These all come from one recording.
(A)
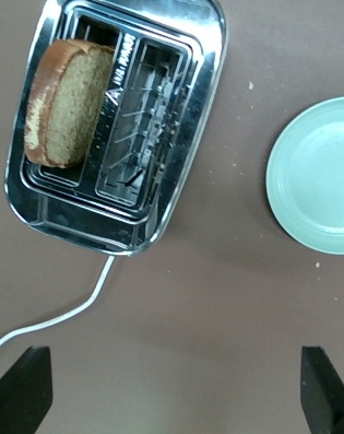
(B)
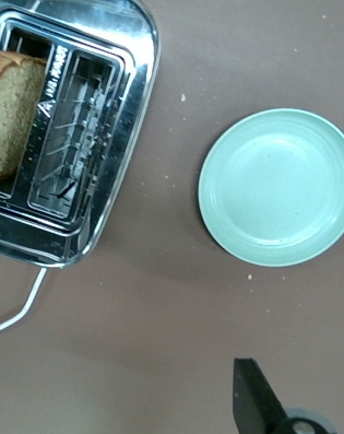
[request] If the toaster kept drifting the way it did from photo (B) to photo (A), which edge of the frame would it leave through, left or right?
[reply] right
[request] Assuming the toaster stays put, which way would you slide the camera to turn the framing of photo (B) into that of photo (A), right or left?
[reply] left
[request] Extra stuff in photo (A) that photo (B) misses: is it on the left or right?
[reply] left
